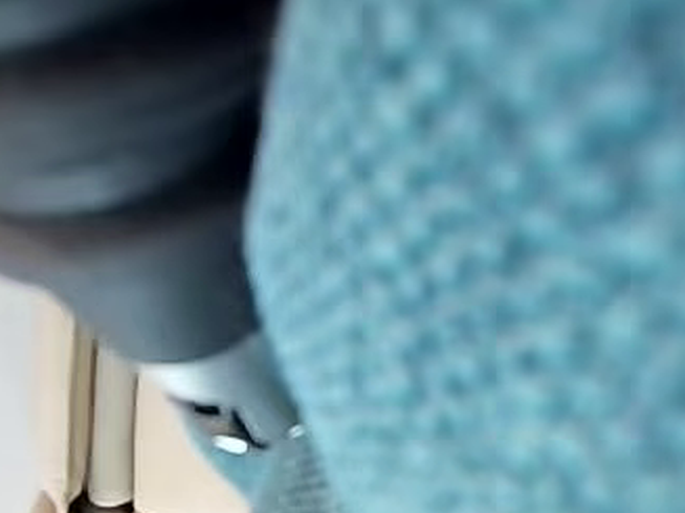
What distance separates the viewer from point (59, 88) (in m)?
0.05

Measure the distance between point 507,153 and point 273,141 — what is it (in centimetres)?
2.1

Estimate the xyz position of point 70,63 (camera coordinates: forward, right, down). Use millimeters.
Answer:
(50, -21, -15)

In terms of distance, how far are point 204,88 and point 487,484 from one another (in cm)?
3.7

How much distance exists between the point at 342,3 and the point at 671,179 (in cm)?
2.4

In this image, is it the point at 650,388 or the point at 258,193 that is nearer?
the point at 650,388

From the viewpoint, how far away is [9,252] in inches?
2.58

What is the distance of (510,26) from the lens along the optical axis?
35mm

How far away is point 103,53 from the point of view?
0.164 feet

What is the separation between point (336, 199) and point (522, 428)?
0.80 inches

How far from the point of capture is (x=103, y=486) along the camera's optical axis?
2.460 feet

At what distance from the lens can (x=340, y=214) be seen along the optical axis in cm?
4.6

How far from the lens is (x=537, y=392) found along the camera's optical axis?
40 mm

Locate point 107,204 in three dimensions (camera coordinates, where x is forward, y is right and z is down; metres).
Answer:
(0.057, -0.021, -0.005)

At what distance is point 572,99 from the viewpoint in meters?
0.03

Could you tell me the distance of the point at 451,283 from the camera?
1.66 inches

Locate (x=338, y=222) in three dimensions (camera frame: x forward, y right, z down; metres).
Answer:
(0.046, 0.000, -0.002)
